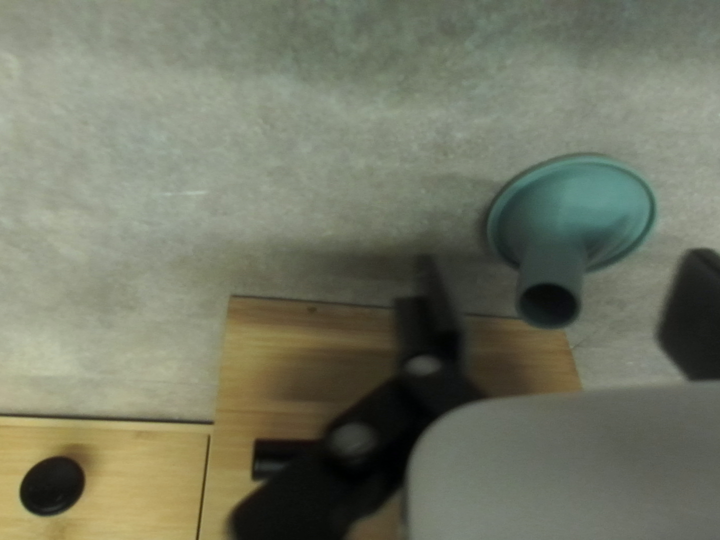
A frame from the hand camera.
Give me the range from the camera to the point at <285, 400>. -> 0.206 m
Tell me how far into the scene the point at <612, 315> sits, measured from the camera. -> 0.250 m
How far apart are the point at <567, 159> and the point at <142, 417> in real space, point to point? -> 0.307 m
